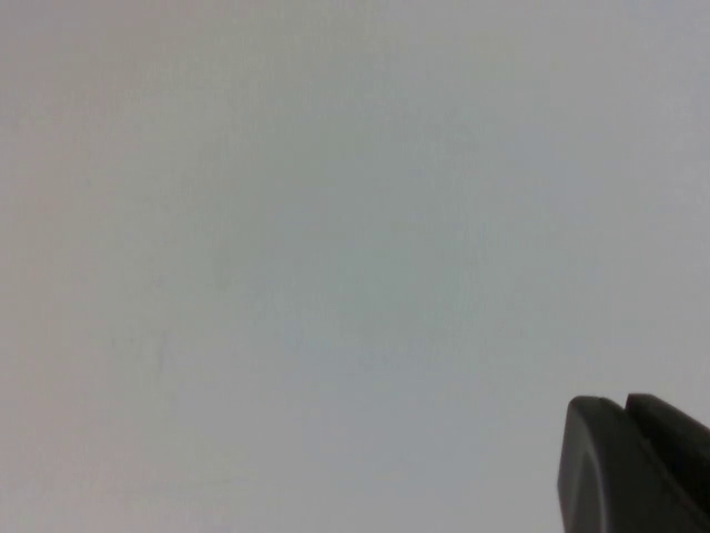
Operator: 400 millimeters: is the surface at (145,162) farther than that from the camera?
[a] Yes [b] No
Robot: a
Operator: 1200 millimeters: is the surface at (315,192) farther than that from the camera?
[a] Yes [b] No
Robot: b
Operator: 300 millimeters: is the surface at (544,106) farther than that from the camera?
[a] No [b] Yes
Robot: b
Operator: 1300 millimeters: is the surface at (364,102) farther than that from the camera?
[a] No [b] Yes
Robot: a
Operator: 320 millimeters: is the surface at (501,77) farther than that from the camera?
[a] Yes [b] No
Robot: a
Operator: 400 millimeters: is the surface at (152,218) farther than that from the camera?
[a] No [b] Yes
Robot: b
